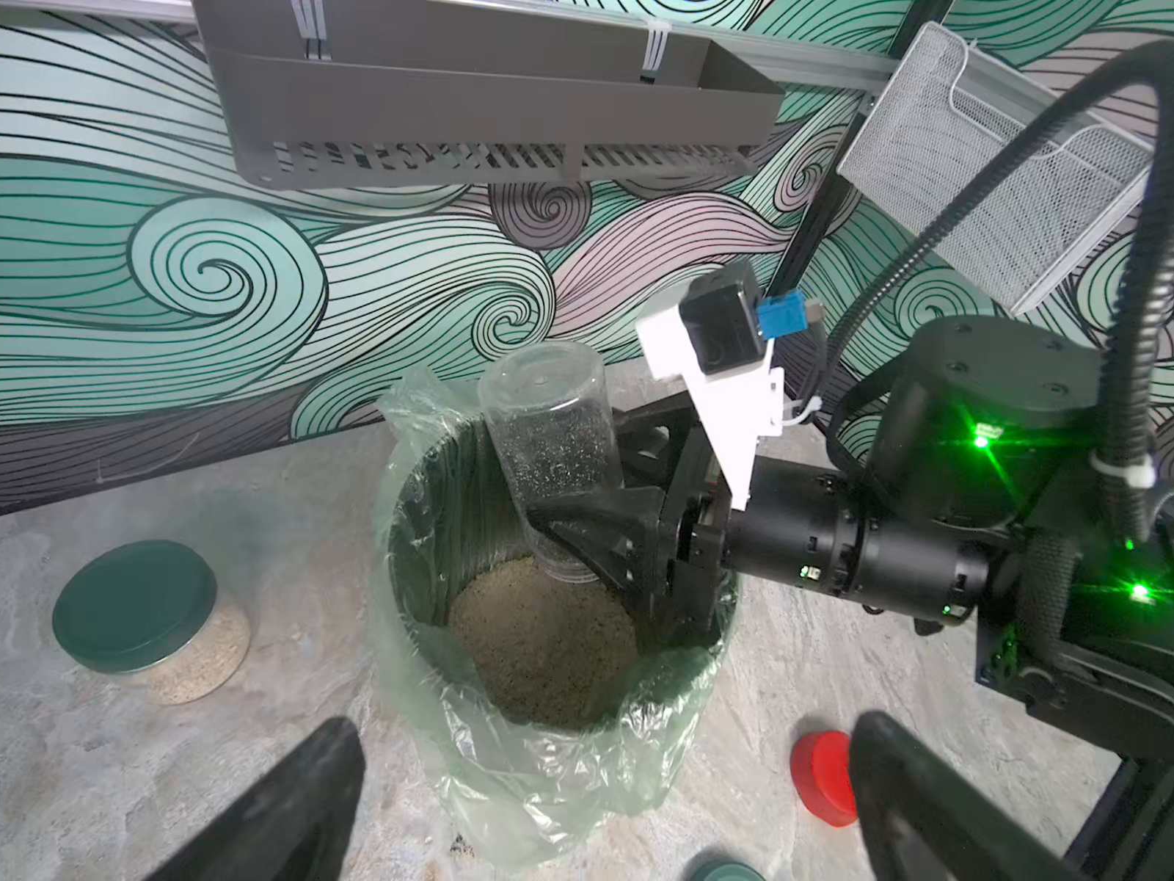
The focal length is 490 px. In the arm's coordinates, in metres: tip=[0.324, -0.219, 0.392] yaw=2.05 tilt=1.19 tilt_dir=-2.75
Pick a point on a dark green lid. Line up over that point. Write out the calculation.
Dark green lid: at (137, 603)
Going straight down, the gripper lands at: (521, 838)
Offset right in the image ~ -0.266 m
Offset up in the image ~ 0.122 m
Image right, in the arm's axes = (cos(yaw), sin(yaw)) = (cos(2.05), sin(2.05)) = (-0.461, 0.887)
Image up, in the arm's axes = (-sin(yaw), cos(yaw)) = (-0.887, -0.461)
Move = offset right * image right + offset up * image up = -0.266 * (-0.461, 0.887) + 0.122 * (-0.887, -0.461) = (0.014, -0.292) m
New position = tip + move = (0.324, -0.219) + (0.014, -0.292) = (0.338, -0.511) m
Distance to move = sqrt(0.014**2 + (-0.292)**2) = 0.292 m
Already lined up (within 0.02 m)? 0.292 >= 0.02, so no
